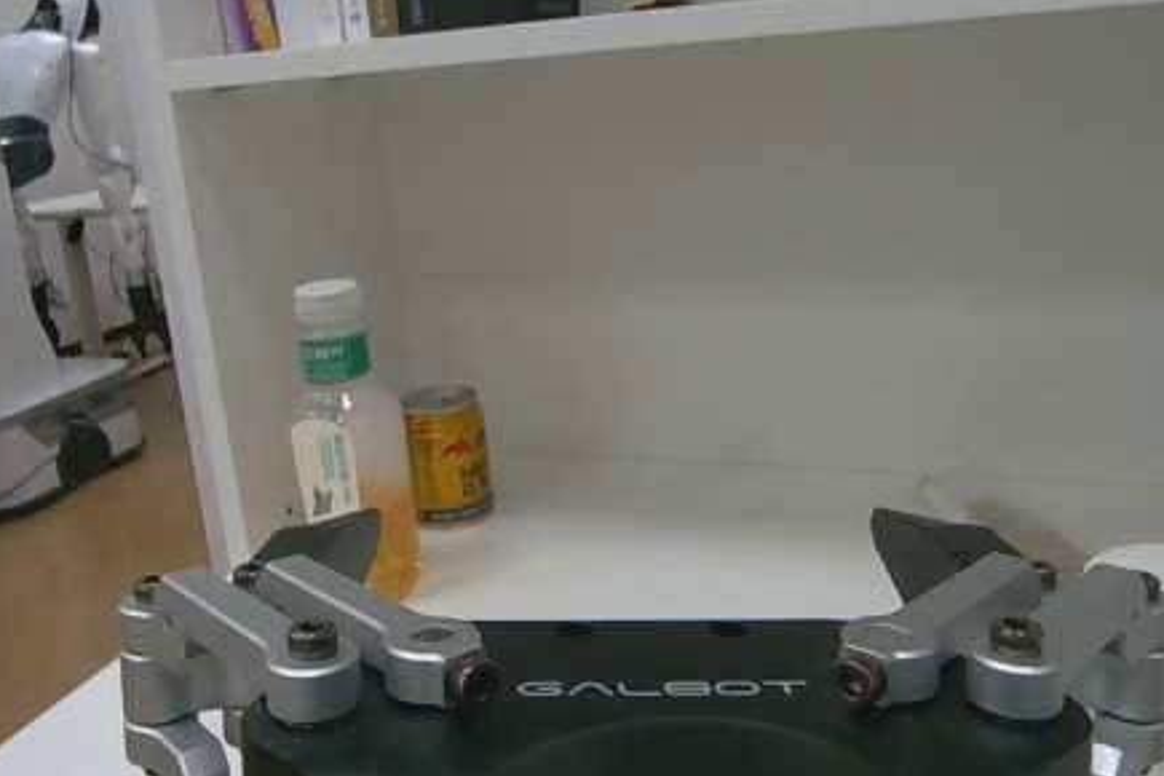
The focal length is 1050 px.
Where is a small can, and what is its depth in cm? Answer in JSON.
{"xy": [442, 413], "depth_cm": 74.4}
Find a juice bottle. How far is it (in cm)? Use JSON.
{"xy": [346, 426], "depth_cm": 62.8}
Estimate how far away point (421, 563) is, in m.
0.707
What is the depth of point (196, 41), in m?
0.667
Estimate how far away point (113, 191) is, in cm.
304.0
